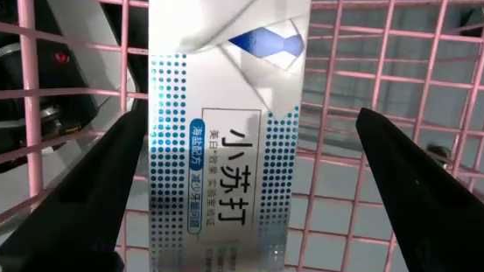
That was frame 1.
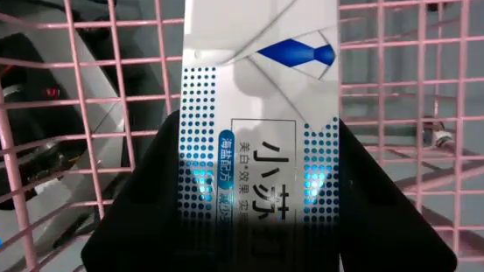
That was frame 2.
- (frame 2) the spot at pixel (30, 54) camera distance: 21.7 inches.
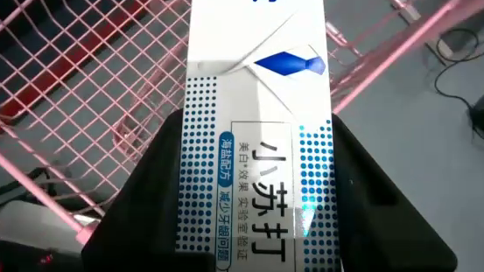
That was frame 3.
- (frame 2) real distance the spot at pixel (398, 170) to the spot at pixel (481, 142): 8.9 inches.
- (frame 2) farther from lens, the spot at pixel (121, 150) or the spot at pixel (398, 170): The spot at pixel (398, 170).
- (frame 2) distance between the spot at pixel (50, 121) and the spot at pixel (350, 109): 28.5 inches.
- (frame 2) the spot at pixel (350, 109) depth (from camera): 30.9 inches.
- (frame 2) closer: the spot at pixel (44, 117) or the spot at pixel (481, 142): The spot at pixel (44, 117).
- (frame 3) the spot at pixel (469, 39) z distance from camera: 46.5 inches.
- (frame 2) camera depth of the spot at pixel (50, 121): 23.3 inches.
